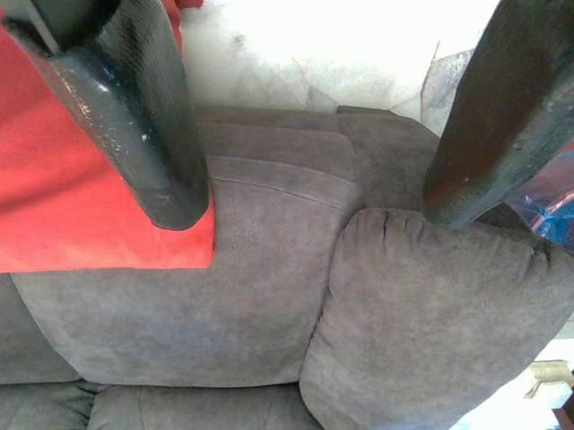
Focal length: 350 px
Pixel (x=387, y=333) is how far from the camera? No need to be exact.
About 43 centimeters.
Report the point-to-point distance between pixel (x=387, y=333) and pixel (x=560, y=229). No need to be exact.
The distance is about 55 centimeters.
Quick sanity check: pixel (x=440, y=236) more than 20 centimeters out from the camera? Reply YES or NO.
YES
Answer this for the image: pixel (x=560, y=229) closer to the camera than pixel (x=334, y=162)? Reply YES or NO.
NO
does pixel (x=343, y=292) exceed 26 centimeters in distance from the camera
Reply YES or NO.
YES
